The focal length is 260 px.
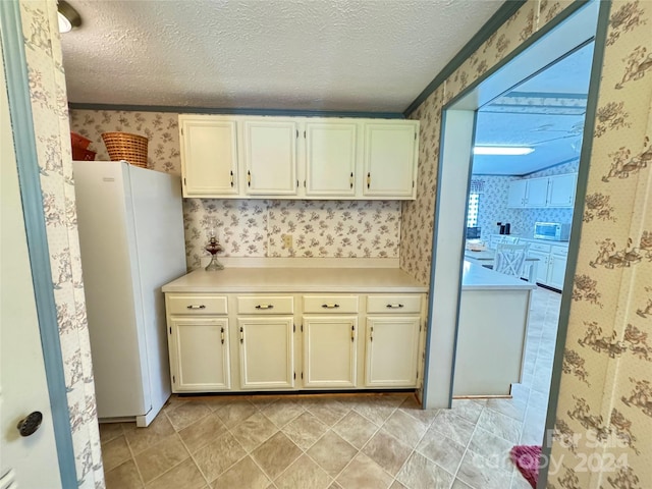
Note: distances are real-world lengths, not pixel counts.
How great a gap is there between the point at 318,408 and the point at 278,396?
33cm

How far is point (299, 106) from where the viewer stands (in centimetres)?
217

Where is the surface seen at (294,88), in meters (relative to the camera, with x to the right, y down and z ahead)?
(-0.22, -1.10, 1.85)

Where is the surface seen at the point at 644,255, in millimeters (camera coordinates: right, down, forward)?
(821, 28, 675)

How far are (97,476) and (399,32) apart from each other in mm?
2173

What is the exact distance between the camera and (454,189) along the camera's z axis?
1.75m

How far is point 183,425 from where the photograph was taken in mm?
1778

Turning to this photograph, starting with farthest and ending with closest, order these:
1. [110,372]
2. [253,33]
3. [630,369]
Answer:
[110,372] → [253,33] → [630,369]

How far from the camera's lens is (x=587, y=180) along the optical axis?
815mm

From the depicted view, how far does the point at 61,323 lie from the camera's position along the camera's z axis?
2.50 ft

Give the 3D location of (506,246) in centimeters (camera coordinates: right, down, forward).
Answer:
(312, 3, 451)

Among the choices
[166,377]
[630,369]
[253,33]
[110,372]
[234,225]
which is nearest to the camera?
[630,369]

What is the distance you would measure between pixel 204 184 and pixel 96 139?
1094 millimetres

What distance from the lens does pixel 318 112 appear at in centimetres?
226

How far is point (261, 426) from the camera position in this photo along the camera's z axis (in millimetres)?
1776

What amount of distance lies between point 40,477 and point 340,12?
6.11 feet

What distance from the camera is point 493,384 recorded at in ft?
6.85

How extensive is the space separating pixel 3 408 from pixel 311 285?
1.47 meters

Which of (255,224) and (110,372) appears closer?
(110,372)

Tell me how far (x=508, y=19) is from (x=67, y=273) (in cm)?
191

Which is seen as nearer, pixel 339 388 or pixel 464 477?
pixel 464 477

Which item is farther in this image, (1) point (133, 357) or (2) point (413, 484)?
(1) point (133, 357)

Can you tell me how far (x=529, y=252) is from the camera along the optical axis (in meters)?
5.36
